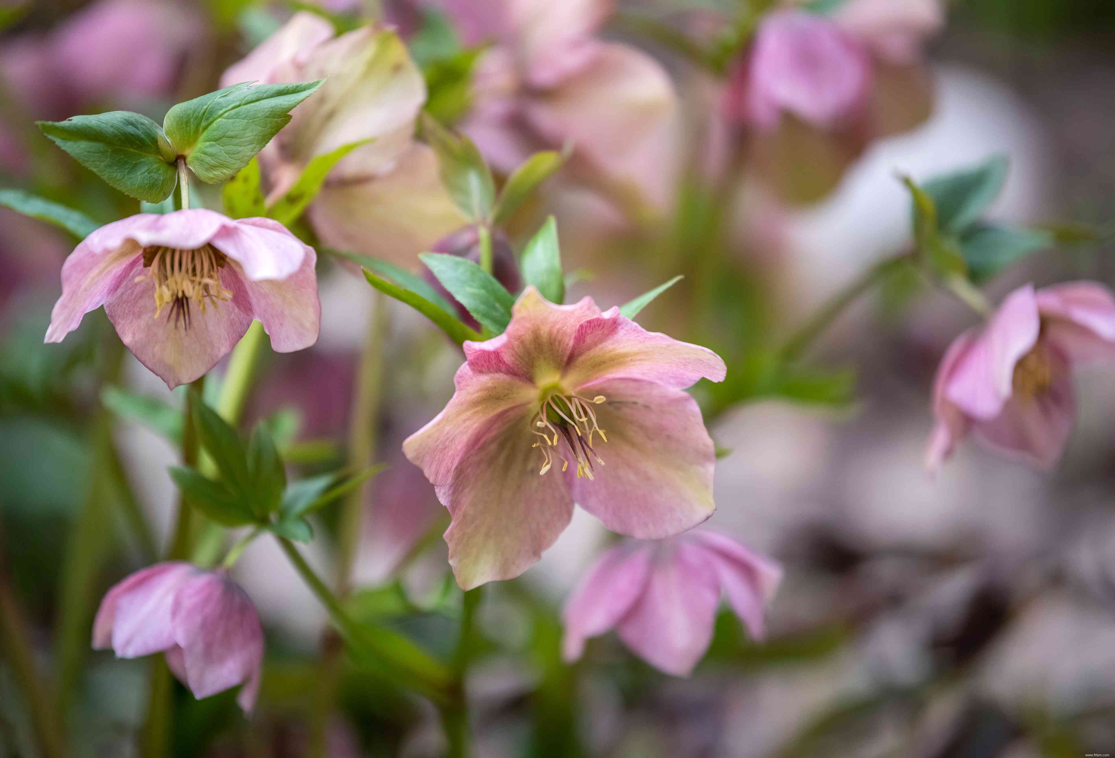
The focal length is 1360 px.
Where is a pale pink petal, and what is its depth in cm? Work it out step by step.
Pixel: (502, 504)
Edge pixels: (489, 580), (520, 408)
Apparent span = √((520 − 489)² + (580 − 408)²) = 175 px
Real span ≈ 3.3 cm
Distance = focal length × real span / apparent span = 1360 × 3.3 / 175 = 25.6 cm
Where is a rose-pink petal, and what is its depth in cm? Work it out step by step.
Pixel: (648, 461)
Edge pixels: (640, 380), (656, 538)
Apparent span = √((656 − 640)² + (538 − 380)²) = 159 px
Real span ≈ 3.1 cm
Distance = focal length × real span / apparent span = 1360 × 3.1 / 159 = 26.5 cm
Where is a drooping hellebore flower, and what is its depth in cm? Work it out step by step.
Pixel: (568, 436)
Edge pixels: (438, 496), (724, 365)
Apparent span = √((724 − 438)² + (496 − 365)²) = 315 px
Real span ≈ 6.0 cm
Distance = focal length × real span / apparent span = 1360 × 6.0 / 315 = 25.9 cm
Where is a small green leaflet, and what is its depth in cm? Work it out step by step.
Pixel: (232, 125)
Edge pixels: (159, 198), (323, 80)
Apparent span = √((323 − 159)² + (198 − 80)²) = 202 px
Real span ≈ 3.6 cm
Distance = focal length × real span / apparent span = 1360 × 3.6 / 202 = 24.2 cm
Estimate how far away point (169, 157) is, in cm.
24.5
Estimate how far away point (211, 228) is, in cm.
22.7
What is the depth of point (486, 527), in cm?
25.6
